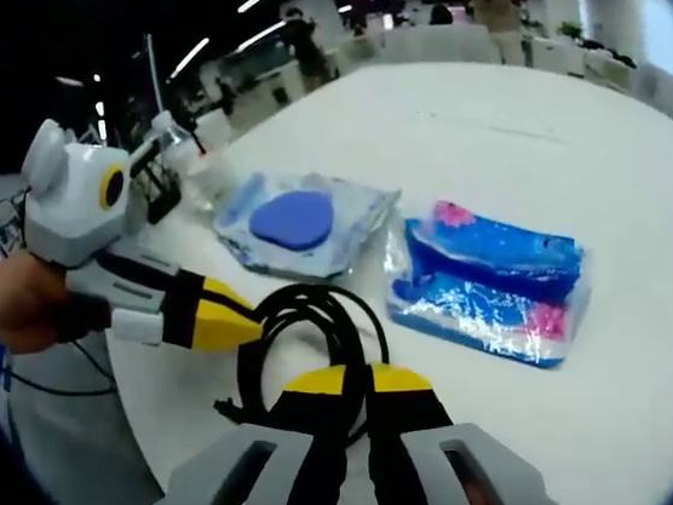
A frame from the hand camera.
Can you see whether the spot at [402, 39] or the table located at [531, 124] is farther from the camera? The spot at [402, 39].
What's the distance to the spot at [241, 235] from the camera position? Approximately 0.276 m.
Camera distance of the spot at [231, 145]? Approximately 0.614 m.
